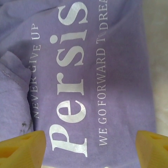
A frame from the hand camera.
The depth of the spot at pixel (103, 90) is 14 cm.
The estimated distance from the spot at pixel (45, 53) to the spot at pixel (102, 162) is 14 cm.
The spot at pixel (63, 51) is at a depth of 16 cm.
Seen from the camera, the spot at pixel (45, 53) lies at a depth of 17 cm.
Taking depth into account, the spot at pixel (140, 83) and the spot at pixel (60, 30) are 11 cm apart.
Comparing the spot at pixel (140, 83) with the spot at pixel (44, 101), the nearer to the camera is the spot at pixel (140, 83).
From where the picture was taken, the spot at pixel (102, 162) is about 15 cm away.
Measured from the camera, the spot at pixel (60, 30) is 17 cm away.
